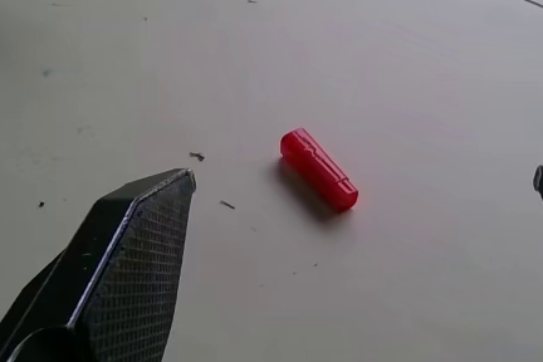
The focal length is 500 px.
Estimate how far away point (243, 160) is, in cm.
17.6
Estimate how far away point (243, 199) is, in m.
0.166
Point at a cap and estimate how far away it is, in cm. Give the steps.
Location: (318, 170)
Endpoints: (283, 136), (353, 205)
Span in the image = sqrt((353 - 283)^2 + (205 - 136)^2) = 98 px
Physical span: about 3.5 cm
Distance from the camera = focal length * physical span / span in the image = 500 * 3.5 / 98 = 17.9 cm
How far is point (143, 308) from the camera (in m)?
0.073
